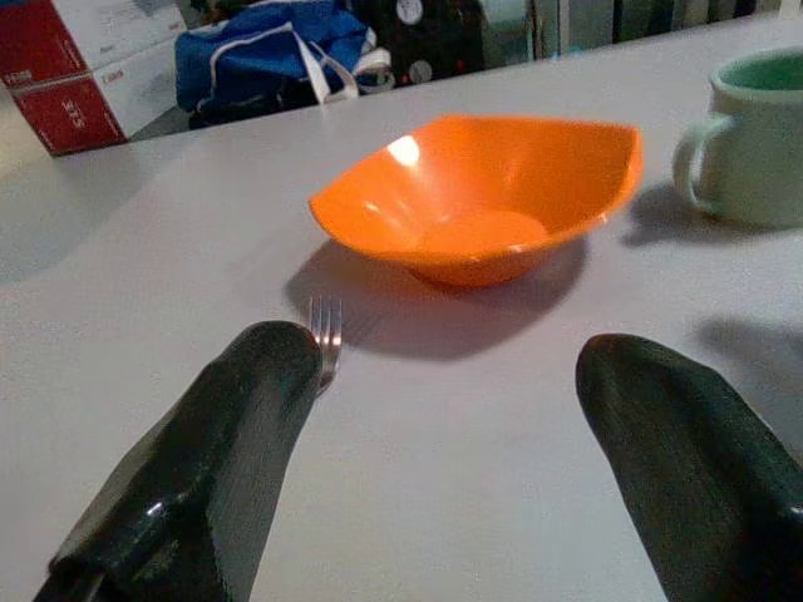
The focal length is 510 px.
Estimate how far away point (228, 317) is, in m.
0.34
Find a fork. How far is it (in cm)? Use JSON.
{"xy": [326, 329], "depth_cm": 29.7}
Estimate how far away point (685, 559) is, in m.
0.07
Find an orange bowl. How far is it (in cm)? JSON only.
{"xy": [484, 193], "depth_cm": 38.0}
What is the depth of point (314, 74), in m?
0.78
